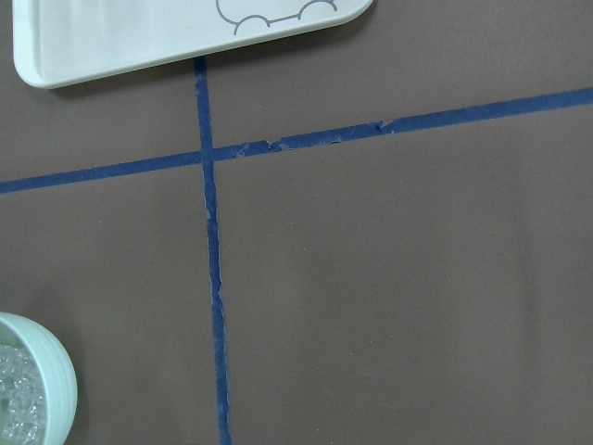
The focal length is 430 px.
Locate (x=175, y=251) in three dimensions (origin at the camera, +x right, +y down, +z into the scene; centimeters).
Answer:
(-9.4, 2.4, 33.0)

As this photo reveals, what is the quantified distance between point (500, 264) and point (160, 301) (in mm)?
244

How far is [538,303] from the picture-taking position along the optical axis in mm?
264

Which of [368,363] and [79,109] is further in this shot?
[79,109]

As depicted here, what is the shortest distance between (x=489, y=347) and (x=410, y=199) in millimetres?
105

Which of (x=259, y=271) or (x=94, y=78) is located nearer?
(x=259, y=271)

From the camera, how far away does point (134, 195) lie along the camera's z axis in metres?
0.342

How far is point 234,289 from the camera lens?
316 mm

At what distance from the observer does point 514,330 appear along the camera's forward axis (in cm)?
26.7

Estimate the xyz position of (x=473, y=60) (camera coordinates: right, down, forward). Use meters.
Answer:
(0.115, -0.105, 0.281)

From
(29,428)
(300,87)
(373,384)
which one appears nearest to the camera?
(373,384)

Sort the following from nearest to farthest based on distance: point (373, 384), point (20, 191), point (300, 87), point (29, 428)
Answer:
point (373, 384), point (300, 87), point (29, 428), point (20, 191)

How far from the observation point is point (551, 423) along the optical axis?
0.259 meters

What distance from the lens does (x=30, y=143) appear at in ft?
1.221

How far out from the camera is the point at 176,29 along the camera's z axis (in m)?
0.337

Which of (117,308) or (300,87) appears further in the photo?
(117,308)

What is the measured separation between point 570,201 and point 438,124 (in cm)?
9.3

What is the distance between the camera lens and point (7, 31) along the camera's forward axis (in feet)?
1.266

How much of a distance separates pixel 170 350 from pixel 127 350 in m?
0.039

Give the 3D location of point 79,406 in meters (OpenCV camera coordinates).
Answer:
(-0.176, 0.150, 0.345)

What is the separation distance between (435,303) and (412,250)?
0.121 feet

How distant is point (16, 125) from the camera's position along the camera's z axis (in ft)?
1.239

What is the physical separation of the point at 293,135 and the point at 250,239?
8.2 centimetres
